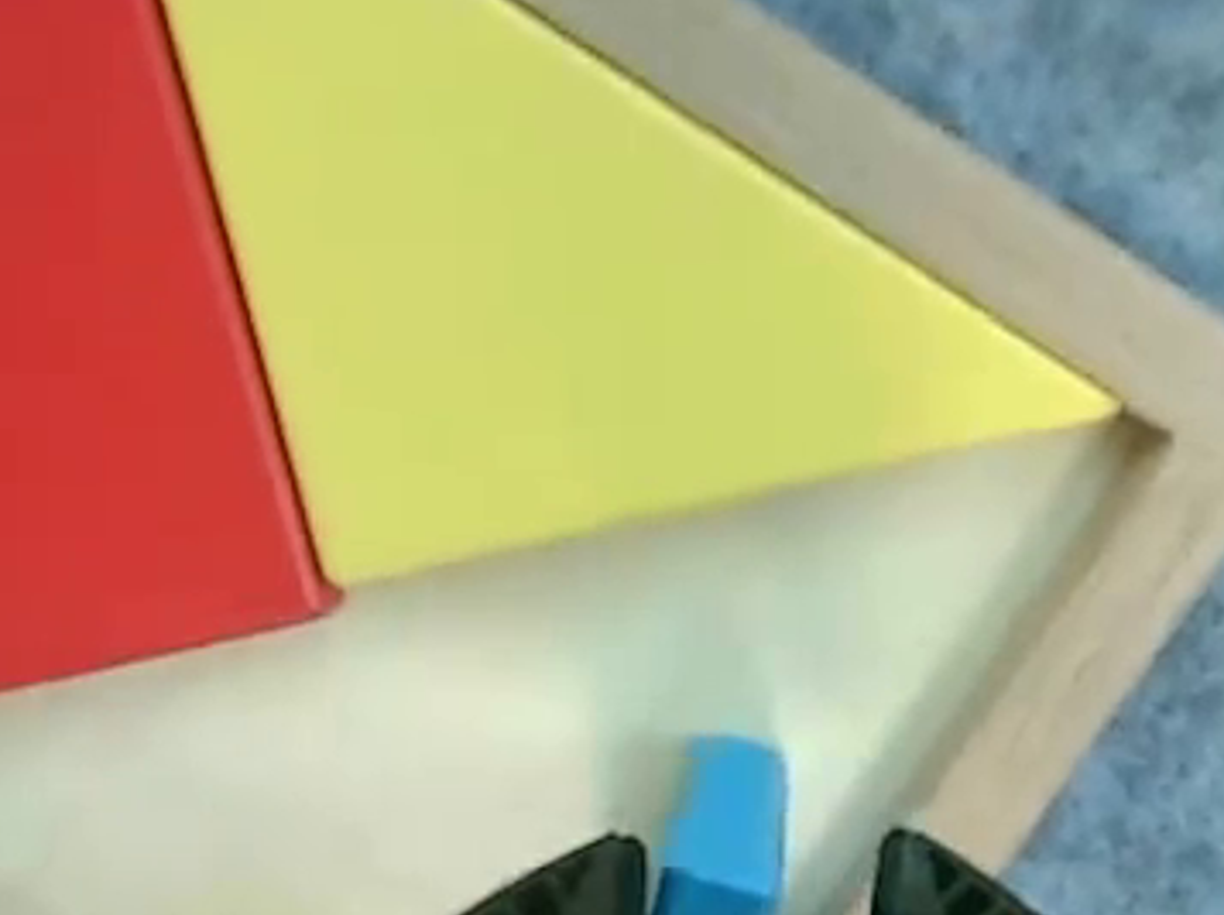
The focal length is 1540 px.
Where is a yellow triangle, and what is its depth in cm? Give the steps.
Position in the image: (543, 310)
Endpoints: (316, 534), (620, 73)
Apparent span = √((620 − 316)² + (534 − 73)²) = 552 px
Physical span ≈ 4.5 cm
Distance from the camera = focal length × physical span ÷ apparent span = 1540 × 4.5 ÷ 552 = 12.6 cm
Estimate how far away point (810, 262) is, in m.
0.126
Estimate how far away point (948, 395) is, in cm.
12.7
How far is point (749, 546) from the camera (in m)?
0.138
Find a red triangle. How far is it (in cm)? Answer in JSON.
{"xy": [8, 474], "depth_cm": 13.0}
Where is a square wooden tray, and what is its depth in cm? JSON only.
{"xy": [63, 899], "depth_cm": 14.6}
